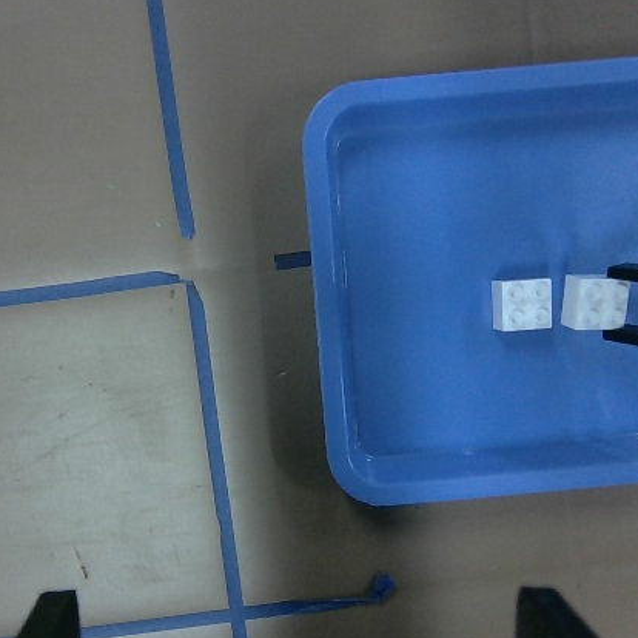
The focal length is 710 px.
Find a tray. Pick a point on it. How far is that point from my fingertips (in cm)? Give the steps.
Where the fingertips would meet: pixel (301, 596), depth ≈ 16.0 cm
Tray: pixel (413, 276), depth ≈ 47.6 cm
Forward = object depth − fingertip depth = 47.6 − 16.0 = 31.6 cm
Right of the fingertips ≈ 9.9 cm
Down from the fingertips ≈ -10.0 cm
Distance = √(forward² + right² + down²) = √(31.6² + 9.9² + (-10.0)²) = 34.6 cm
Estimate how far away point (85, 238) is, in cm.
47.3
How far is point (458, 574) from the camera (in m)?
0.499
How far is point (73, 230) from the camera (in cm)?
47.2
